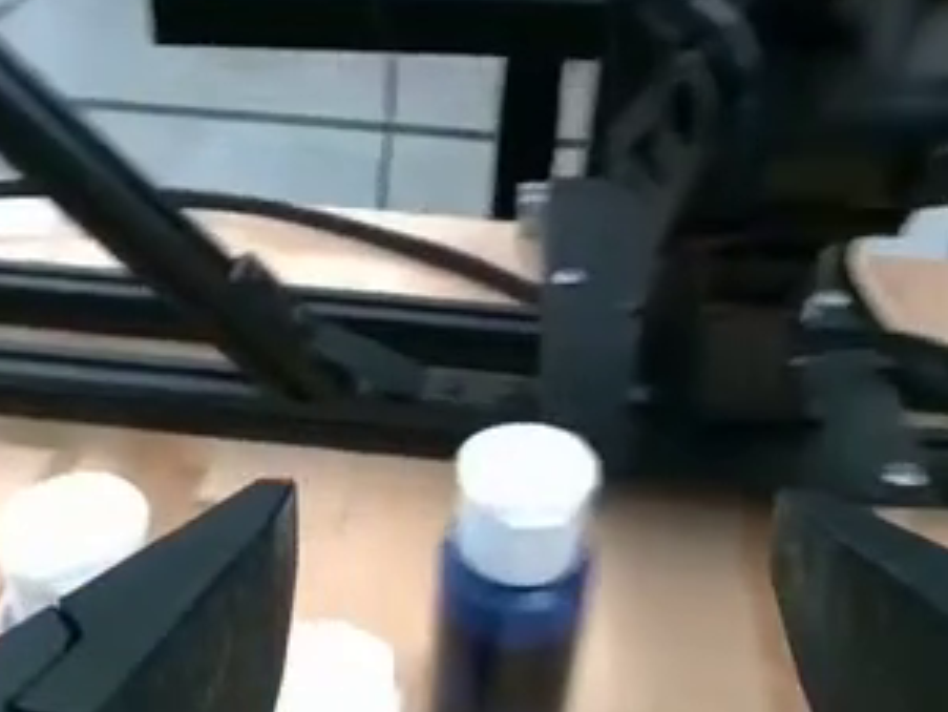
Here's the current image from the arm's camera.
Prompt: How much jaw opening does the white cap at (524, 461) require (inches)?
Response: 1.0 inches

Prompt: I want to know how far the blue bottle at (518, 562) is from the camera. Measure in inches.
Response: 8.1 inches

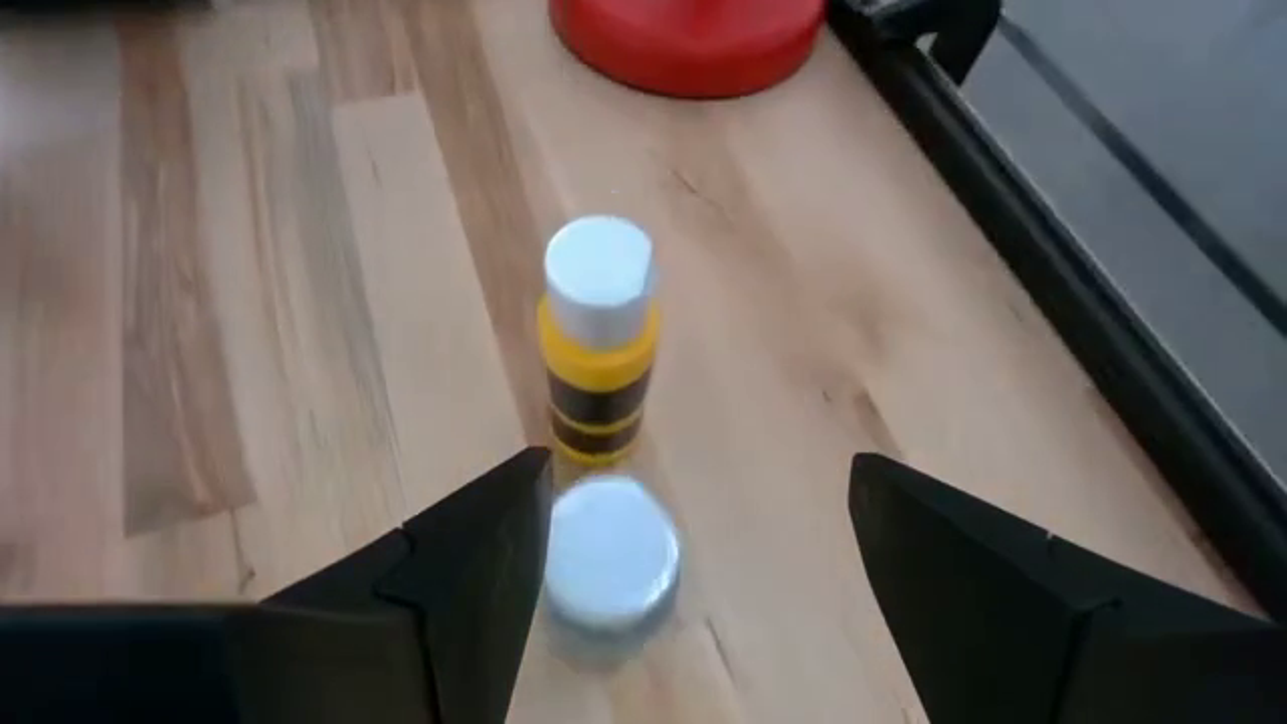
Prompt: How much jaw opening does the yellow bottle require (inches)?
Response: 1.2 inches

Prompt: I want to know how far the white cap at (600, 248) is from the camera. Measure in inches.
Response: 6.2 inches

